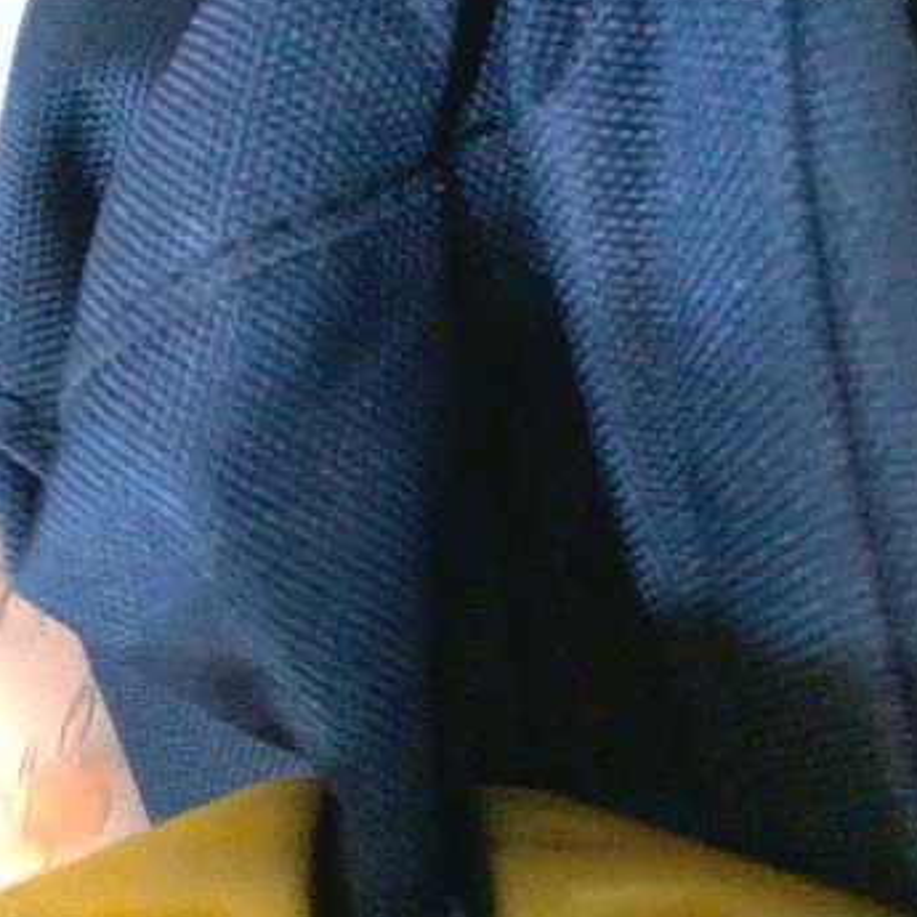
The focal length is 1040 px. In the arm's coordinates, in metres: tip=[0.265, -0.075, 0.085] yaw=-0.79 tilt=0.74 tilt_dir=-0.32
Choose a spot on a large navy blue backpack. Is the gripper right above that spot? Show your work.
Large navy blue backpack: pixel (602, 317)
Where the gripper would land: (409, 829)
Error right in the image ≈ 0.003 m
Error up in the image ≈ 0.045 m
Image right, in the arm's axes = (cos(yaw), sin(yaw)) = (cos(-0.79), sin(-0.79)) = (0.704, -0.710)
Image up, in the arm's axes = (-sin(yaw), cos(yaw)) = (0.710, 0.704)
Move = error right × image right + error up × image up = 0.003 × (0.704, -0.710) + 0.045 × (0.710, 0.704) = (0.034, 0.030) m
Goal = tip + move = (0.265, -0.075) + (0.034, 0.030) = (0.299, -0.045) m
Length of the move = √(0.034² + 0.030²) = 0.045 m
Lined up (within 0.02 m)? 0.045 ≥ 0.02, so no
